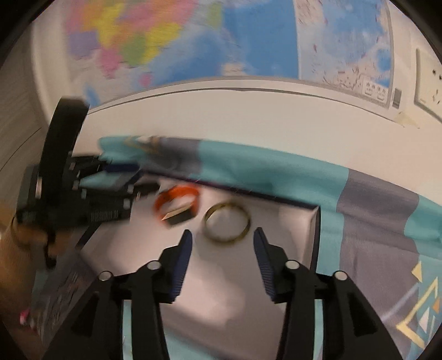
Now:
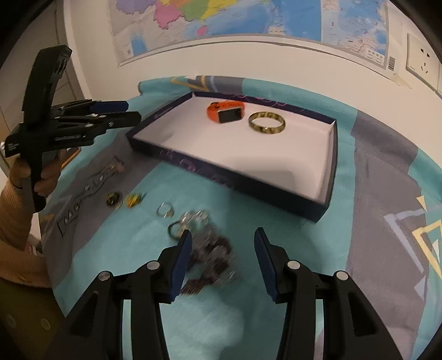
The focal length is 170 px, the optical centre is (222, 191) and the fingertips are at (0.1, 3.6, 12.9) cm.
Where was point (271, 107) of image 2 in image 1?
[232, 194]
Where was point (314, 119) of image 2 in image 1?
[289, 206]
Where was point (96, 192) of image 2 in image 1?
[68, 307]
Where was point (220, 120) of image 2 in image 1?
[169, 221]
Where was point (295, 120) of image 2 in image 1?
[263, 211]
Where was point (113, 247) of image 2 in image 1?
out of view
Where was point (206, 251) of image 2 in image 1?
out of view
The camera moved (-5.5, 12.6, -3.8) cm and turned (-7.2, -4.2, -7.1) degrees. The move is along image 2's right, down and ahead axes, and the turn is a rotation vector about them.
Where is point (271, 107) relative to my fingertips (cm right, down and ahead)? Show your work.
Same point in image 1: (232, 194)
Lens distortion: too large to triangulate
Depth by eye ≈ 26.4 cm
Right of the camera ≈ 8.7 cm
Down from the camera ≈ -14.8 cm
From the fingertips = (right, down, depth) − fingertips = (8.7, -14.8, 26.4) − (0.1, 3.6, 12.9) = (8.6, -18.4, 13.5) cm
Would closing now pinch that exact spot? no
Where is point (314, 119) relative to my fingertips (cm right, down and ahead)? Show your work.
Same point in image 1: (289, 206)
Lens distortion: too large to triangulate
Depth by eye ≈ 23.5 cm
Right of the camera ≈ 15.4 cm
Down from the camera ≈ -12.1 cm
From the fingertips = (right, down, depth) − fingertips = (15.4, -12.1, 23.5) − (0.1, 3.6, 12.9) = (15.3, -15.7, 10.6) cm
Would closing now pinch that exact spot? no
